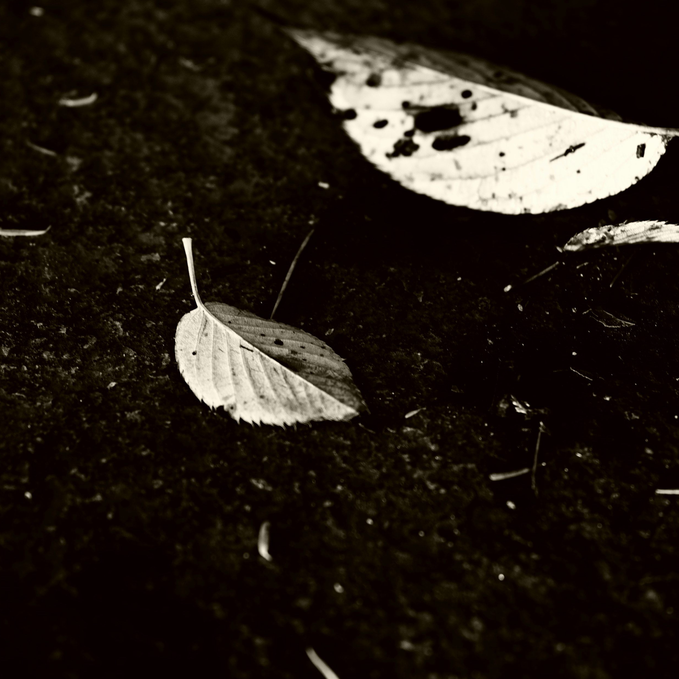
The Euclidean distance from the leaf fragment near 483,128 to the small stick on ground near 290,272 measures 4.9 centimeters.
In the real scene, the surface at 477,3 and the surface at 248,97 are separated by 6.4 centimeters, point to point.
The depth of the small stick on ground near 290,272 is 21.0 centimeters.
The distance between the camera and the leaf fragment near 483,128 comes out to 21.7 centimeters.
